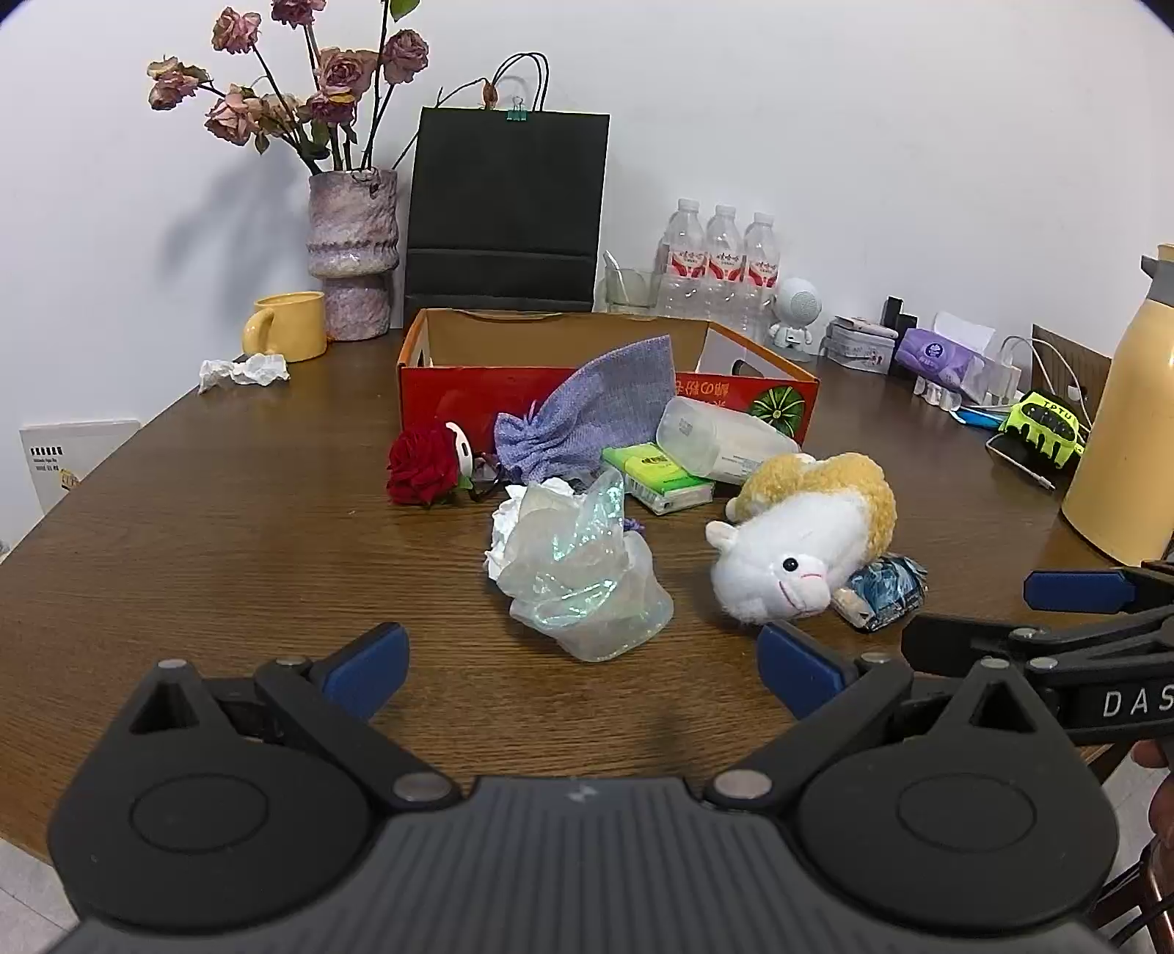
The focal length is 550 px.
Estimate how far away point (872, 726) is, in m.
0.073
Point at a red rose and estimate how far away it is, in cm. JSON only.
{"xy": [422, 461], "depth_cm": 32.0}
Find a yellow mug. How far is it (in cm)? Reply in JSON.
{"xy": [287, 326], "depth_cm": 57.3}
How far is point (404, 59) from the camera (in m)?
0.470
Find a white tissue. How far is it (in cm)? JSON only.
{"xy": [263, 369], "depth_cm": 52.4}
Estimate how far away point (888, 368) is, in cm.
85.3
